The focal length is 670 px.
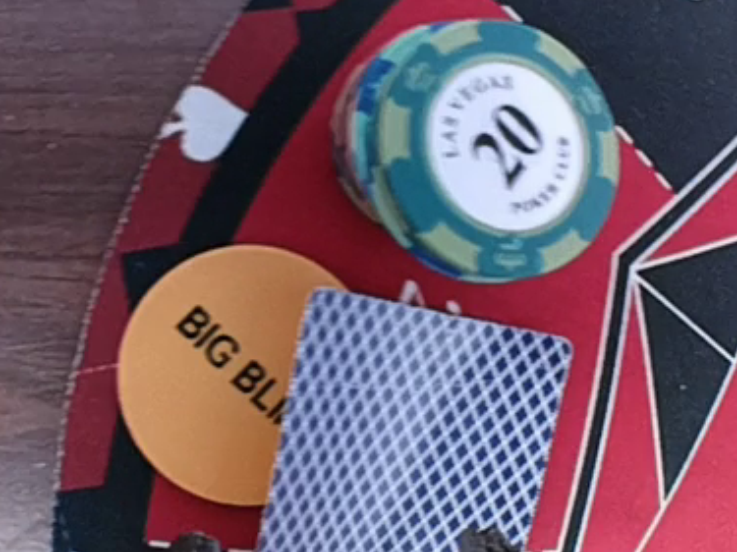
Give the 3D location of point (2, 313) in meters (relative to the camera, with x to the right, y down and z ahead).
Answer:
(-0.069, 0.008, 0.114)

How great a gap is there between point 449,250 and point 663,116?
0.089 metres

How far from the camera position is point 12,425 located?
114mm

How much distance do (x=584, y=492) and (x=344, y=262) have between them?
0.076 metres

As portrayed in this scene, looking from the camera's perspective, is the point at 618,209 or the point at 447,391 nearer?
the point at 447,391

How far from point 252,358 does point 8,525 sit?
6.1 cm

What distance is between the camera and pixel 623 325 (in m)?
0.145

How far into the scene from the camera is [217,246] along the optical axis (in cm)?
12.2

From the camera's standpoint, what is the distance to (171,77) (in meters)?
0.122

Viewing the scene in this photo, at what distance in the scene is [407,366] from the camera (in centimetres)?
11.0

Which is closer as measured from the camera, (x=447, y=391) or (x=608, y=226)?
(x=447, y=391)

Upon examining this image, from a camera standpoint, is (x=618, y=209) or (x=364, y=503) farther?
(x=618, y=209)

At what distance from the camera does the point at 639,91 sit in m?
0.148

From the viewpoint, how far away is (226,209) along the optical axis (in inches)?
4.83

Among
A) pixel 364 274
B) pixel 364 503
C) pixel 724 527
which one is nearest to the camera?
pixel 364 503

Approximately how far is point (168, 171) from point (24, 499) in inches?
2.79

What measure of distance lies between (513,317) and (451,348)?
0.100 feet

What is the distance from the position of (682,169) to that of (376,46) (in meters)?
0.081

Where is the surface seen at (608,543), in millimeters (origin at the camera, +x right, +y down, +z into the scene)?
(57, 64, 143)

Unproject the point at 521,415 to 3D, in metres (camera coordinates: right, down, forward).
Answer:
(0.027, 0.025, 0.114)

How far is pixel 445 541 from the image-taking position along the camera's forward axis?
0.107m

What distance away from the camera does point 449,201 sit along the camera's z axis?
94 millimetres

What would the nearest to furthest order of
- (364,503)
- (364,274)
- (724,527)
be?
(364,503) < (364,274) < (724,527)
